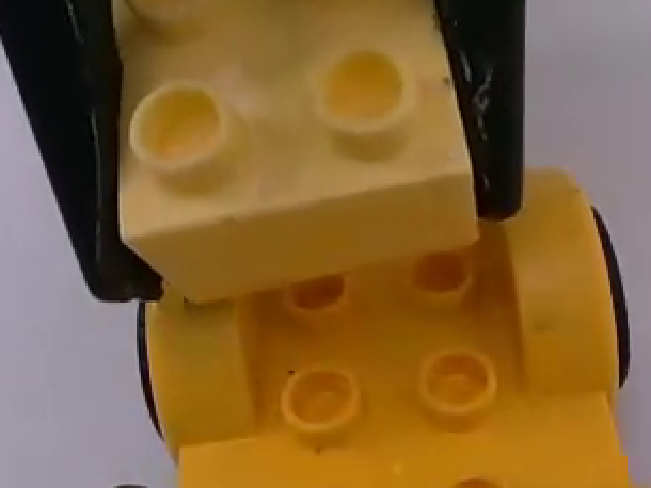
point (69, 197) compared to point (92, 376), nearer ... point (69, 197)
point (387, 5) vs point (28, 344) nearer ... point (387, 5)
front-most of point (223, 369), point (549, 90) ... point (223, 369)
depth at point (129, 209) ... 8.1 centimetres
distance from point (69, 197) to point (28, 344) ... 6.7 centimetres
